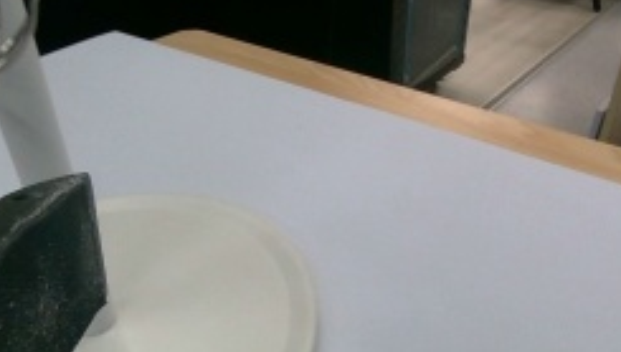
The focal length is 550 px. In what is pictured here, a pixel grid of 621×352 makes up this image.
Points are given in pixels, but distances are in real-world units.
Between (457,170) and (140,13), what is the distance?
1.196 m

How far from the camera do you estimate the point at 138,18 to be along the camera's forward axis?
1.383 metres

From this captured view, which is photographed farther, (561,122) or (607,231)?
(561,122)

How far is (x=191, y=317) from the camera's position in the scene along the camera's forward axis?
0.863ft

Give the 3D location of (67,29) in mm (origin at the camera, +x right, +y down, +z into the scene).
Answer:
(-549, -333, 1271)

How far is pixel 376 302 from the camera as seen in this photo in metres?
0.280

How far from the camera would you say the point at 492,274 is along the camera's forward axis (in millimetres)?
293

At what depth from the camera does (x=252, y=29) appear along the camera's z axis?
64.32 inches

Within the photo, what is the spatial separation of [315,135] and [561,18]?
8.822 ft

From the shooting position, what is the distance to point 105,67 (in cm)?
55.4

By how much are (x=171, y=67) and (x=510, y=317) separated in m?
0.406

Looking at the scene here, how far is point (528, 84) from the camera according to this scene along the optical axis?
2050 mm

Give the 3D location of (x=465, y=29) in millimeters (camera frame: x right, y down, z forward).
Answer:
(612, -580, 2139)

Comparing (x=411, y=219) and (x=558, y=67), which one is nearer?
(x=411, y=219)

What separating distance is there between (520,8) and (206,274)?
296.1 centimetres

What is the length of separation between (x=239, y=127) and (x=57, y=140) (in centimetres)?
23.3

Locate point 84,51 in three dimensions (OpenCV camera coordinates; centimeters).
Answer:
(-23.7, -13.1, 59.2)

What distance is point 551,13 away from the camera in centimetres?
276.7

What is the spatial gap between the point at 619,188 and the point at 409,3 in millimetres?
1380

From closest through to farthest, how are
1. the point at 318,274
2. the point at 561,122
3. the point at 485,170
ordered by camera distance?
the point at 318,274
the point at 485,170
the point at 561,122

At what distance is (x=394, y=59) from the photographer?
1.641 metres

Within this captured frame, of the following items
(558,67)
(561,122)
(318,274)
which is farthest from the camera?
(558,67)

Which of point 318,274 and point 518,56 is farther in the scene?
point 518,56
